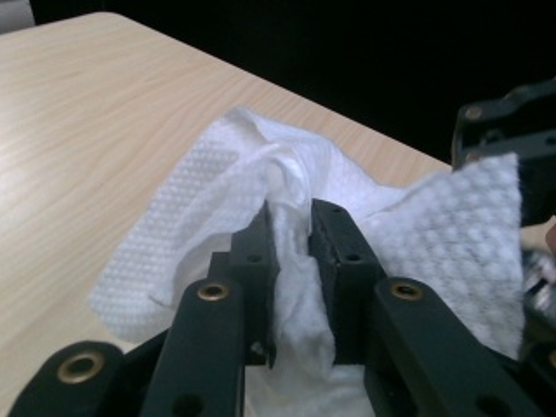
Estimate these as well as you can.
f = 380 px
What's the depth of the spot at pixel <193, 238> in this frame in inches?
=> 4.5
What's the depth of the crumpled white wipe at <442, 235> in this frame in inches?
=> 3.6
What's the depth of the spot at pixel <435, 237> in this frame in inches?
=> 3.7
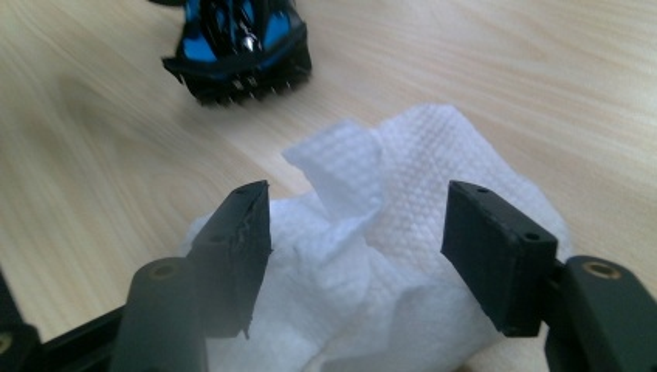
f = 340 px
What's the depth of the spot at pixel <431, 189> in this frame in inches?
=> 4.7
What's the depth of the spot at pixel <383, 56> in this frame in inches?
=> 7.2
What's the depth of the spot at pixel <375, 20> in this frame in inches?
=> 7.8
